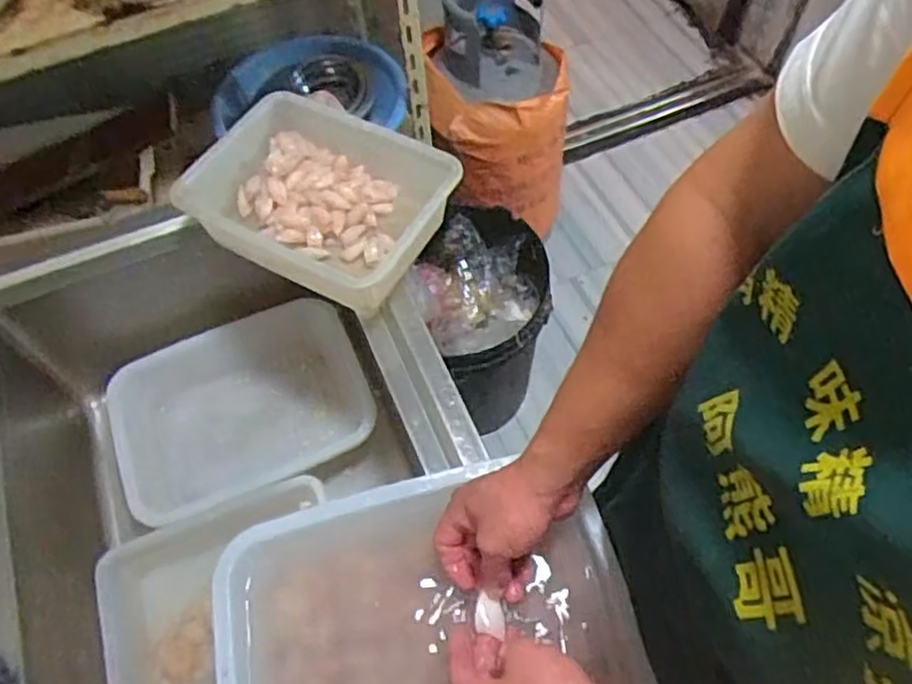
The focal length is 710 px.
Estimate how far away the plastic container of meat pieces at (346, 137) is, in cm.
84.3
